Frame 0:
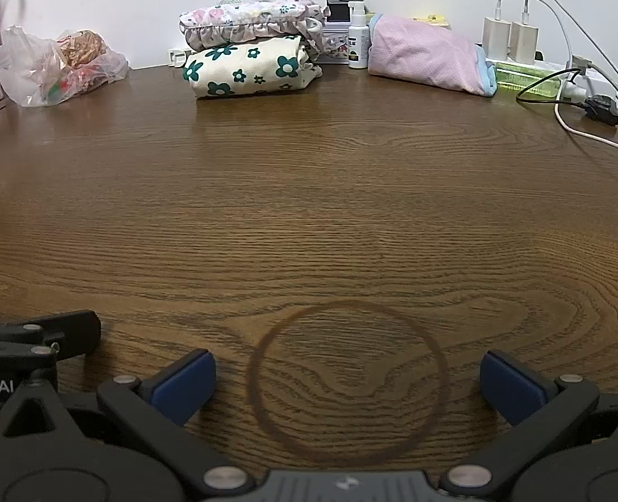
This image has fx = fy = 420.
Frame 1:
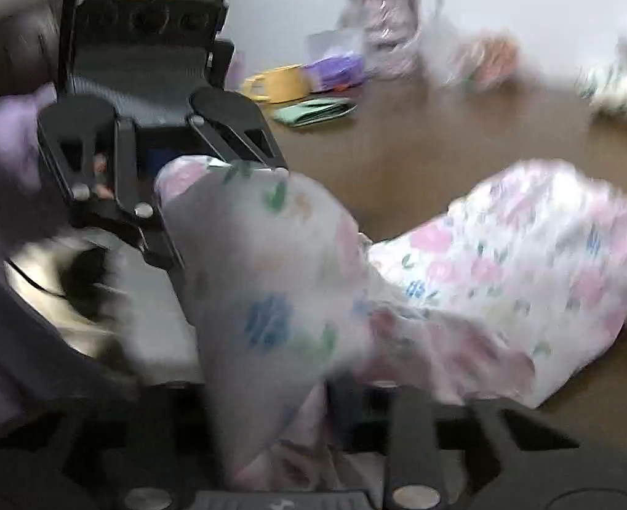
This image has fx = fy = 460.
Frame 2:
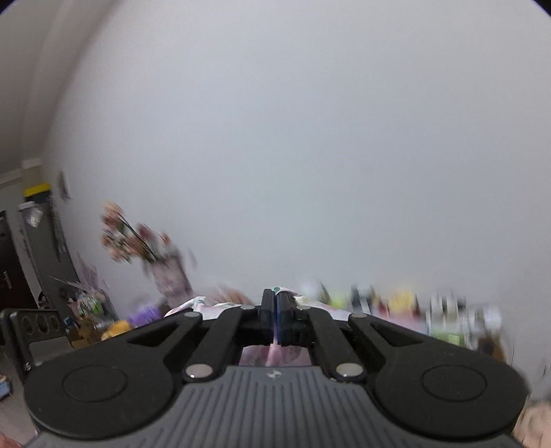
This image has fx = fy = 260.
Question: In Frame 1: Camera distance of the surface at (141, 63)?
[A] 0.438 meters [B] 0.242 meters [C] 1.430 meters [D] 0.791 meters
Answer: [B]

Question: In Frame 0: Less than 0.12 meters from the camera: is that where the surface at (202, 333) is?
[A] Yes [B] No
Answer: [B]

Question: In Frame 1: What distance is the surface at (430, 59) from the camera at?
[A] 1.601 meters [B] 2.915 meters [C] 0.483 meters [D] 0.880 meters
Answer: [D]

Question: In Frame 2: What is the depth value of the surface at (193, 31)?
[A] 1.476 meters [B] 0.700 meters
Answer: [B]

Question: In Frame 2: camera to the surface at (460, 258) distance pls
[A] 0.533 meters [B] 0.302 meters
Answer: [A]

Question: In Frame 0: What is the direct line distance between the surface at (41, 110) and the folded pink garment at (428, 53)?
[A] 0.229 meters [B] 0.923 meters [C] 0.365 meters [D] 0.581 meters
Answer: [D]

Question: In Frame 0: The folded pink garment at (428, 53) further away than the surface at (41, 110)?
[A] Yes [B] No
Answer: [B]

